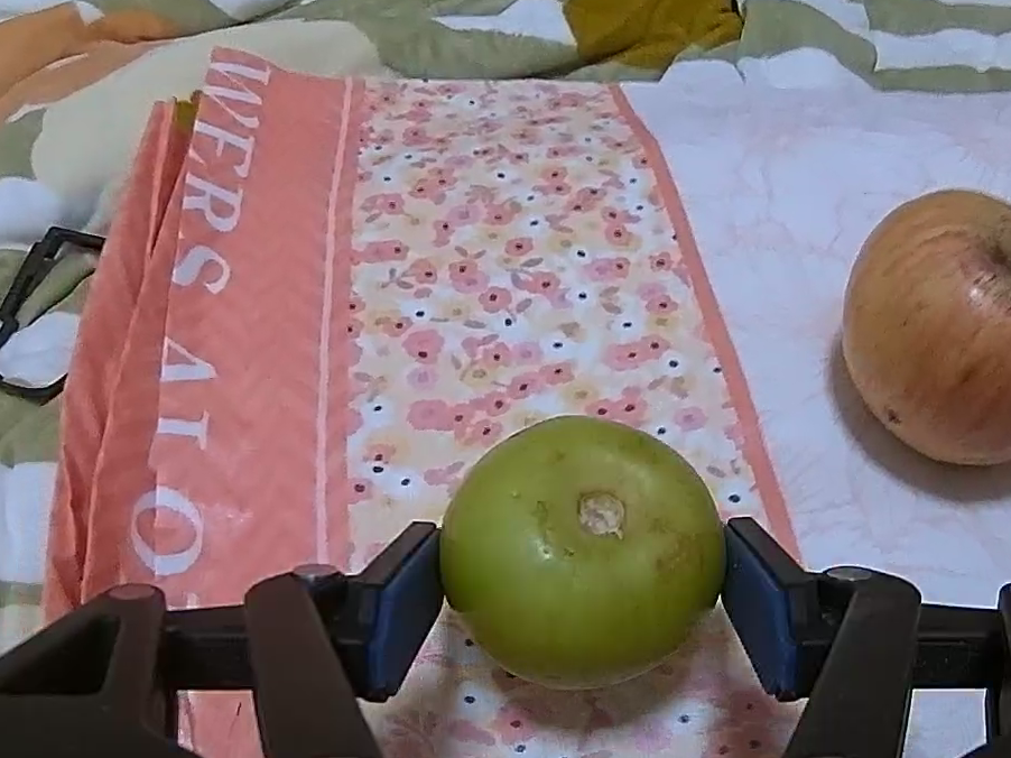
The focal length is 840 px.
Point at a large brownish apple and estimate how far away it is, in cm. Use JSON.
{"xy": [975, 344], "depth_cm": 17.3}
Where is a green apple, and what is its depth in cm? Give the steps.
Position in the image: (583, 542)
Opposite edges: (483, 649), (678, 454)
Apparent size = sqrt((678 - 483)^2 + (649 - 454)^2) = 276 px
Physical size ≈ 4.9 cm
Distance from the camera = focal length * physical size / apparent size = 840 * 4.9 / 276 = 14.9 cm
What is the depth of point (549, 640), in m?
0.134
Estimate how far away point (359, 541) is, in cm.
19.8
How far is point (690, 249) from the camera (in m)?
0.262
